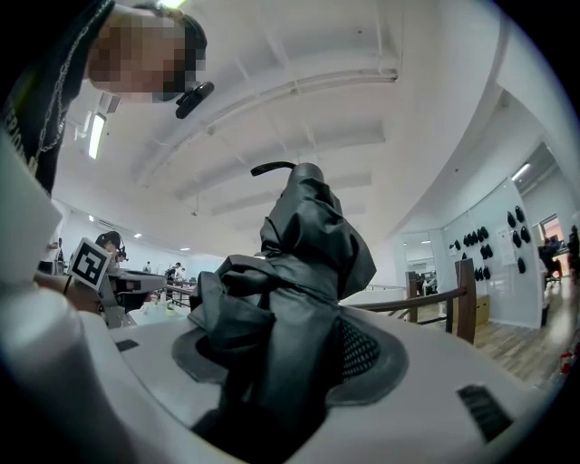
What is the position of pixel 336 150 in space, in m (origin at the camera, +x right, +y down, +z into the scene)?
(0.832, -1.538, 2.223)

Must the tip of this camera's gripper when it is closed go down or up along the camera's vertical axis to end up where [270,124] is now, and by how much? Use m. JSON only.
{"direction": "up", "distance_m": 1.865}

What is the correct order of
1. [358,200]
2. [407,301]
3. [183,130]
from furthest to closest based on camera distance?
[358,200] → [183,130] → [407,301]

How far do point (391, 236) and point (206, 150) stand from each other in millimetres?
4451

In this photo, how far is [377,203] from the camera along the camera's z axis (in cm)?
315.8

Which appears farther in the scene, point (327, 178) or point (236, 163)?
point (327, 178)

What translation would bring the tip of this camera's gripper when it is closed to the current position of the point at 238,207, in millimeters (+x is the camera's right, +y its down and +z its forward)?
(-1743, -939, 4251)

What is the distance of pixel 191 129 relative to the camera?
153.3cm

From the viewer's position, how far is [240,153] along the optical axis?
2.414 meters

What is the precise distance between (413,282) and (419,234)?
222.8 cm

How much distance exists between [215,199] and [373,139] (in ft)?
14.695

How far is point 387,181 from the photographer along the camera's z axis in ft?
7.616

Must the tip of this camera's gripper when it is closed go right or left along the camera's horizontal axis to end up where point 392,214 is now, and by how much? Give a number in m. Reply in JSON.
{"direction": "right", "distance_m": 2.039}

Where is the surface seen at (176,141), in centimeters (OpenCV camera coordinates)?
(-196.7, -158.9, 166.1)

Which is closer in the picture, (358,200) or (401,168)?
(401,168)

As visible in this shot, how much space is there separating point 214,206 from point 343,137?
14.297 ft

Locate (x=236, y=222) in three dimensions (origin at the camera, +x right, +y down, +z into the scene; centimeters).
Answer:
(-228.7, -50.8, 553.0)

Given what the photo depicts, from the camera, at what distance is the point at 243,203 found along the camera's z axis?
4279 millimetres

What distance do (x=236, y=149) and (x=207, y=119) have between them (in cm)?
88.4

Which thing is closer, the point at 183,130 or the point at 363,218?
the point at 183,130

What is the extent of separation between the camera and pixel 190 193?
10.851 feet

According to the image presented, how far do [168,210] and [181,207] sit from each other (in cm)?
74.4

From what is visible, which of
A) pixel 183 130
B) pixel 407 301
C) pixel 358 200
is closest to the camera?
pixel 407 301

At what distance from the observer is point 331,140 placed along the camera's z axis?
2208 mm

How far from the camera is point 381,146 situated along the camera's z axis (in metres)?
2.045

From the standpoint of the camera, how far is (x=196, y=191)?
326.1 cm

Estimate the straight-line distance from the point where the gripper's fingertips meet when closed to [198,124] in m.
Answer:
2.598
